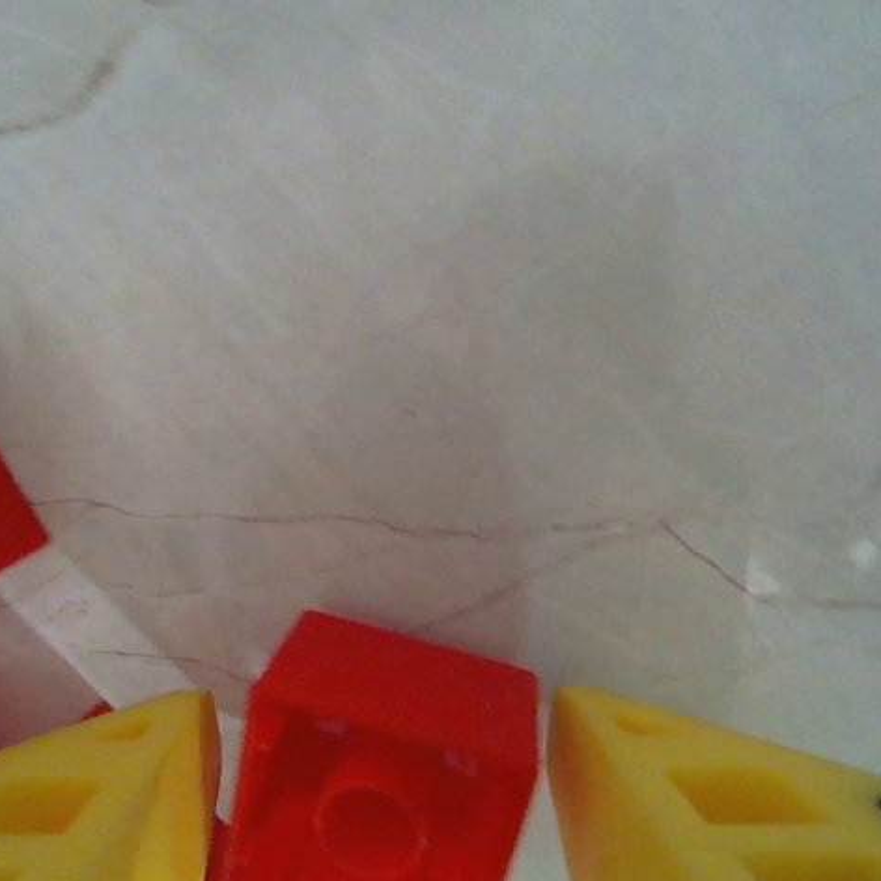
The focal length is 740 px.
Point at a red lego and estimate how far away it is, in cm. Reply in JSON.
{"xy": [389, 773], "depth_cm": 7.8}
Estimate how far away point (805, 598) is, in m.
0.09
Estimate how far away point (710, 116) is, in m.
0.08
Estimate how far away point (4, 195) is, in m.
0.10
